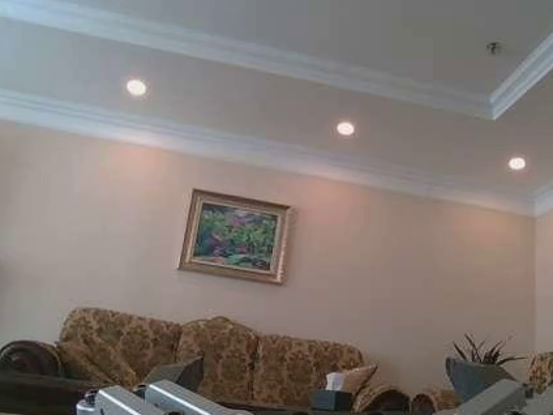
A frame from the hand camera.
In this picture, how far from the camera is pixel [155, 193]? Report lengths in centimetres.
395 centimetres
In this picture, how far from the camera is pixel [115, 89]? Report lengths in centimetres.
379 centimetres
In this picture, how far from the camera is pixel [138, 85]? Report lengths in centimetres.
369 centimetres
